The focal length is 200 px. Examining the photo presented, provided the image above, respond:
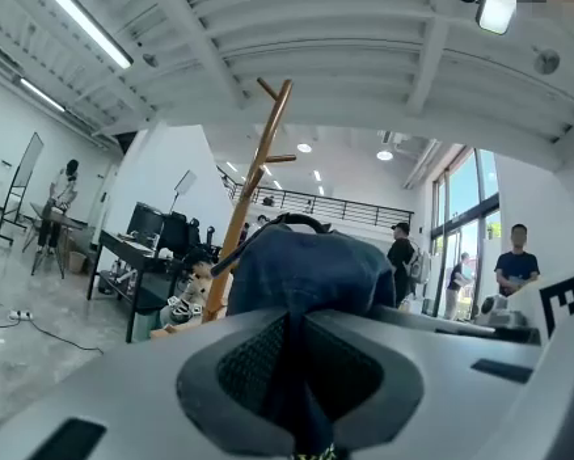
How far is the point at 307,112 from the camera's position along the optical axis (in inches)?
74.54

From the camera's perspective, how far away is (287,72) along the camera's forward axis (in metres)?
1.660

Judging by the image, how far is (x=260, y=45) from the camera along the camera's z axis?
1.387m

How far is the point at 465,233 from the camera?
3835 millimetres

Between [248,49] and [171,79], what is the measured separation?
4.410 ft

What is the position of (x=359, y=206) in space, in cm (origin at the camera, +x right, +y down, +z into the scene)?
(267.1, -83.8, 695.1)

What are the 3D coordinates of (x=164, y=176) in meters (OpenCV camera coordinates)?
(-2.368, -0.989, 3.374)

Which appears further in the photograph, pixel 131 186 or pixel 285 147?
pixel 285 147

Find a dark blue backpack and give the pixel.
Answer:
(304, 271)

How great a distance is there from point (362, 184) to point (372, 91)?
560.6cm

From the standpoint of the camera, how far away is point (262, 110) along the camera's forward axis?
81.19 inches

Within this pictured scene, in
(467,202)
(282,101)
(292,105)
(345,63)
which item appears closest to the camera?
(282,101)

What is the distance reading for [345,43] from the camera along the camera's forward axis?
1.199 m

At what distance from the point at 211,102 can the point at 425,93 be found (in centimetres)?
256.5

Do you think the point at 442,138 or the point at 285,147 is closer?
the point at 442,138

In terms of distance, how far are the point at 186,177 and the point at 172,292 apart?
1810mm

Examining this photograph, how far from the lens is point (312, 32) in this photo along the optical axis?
1.167m

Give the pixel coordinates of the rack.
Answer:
(254,185)

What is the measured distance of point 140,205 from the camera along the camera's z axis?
2838 millimetres
